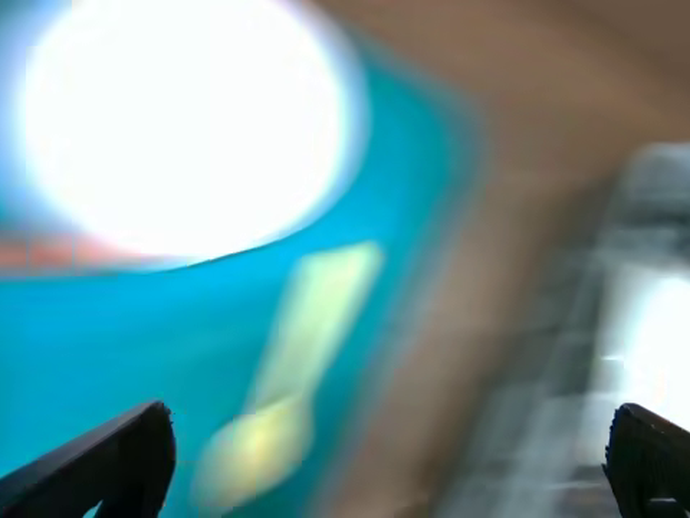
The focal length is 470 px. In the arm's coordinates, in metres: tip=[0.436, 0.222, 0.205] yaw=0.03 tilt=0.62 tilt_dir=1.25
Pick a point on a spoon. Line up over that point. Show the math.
Spoon: at (286, 389)
Spot straight below the gripper: (312, 359)
Error right in the picture: about -0.016 m
Error up in the picture: about -0.018 m
Picture right, in the arm's axes = (cos(yaw), sin(yaw)) = (cos(0.03), sin(0.03)) = (1.000, 0.030)
Picture up, in the arm's axes = (-sin(yaw), cos(yaw)) = (-0.030, 1.000)
Move = error right * picture right + error up * picture up = -0.016 * (1.000, 0.030) + (-0.018) * (-0.030, 1.000) = (-0.015, -0.018) m
Target = tip + move = (0.436, 0.222) + (-0.015, -0.018) = (0.421, 0.204) m
Distance to move = sqrt((-0.015)^2 + (-0.018)^2) = 0.023 m
Lined up before the move (within 0.02 m)? 0.023 >= 0.02, so no
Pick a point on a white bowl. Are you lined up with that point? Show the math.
White bowl: at (682, 346)
Spot straight below the gripper: (312, 359)
Error right in the picture: about 0.262 m
Error up in the picture: about 0.007 m
Picture right, in the arm's axes = (cos(yaw), sin(yaw)) = (cos(0.03), sin(0.03)) = (1.000, 0.030)
Picture up, in the arm's axes = (-sin(yaw), cos(yaw)) = (-0.030, 1.000)
Move = error right * picture right + error up * picture up = 0.262 * (1.000, 0.030) + 0.007 * (-0.030, 1.000) = (0.262, 0.015) m
Target = tip + move = (0.436, 0.222) + (0.262, 0.015) = (0.698, 0.237) m
Distance to move = sqrt(0.262^2 + 0.015^2) = 0.262 m
Lined up (within 0.02 m)? 0.262 >= 0.02, so no
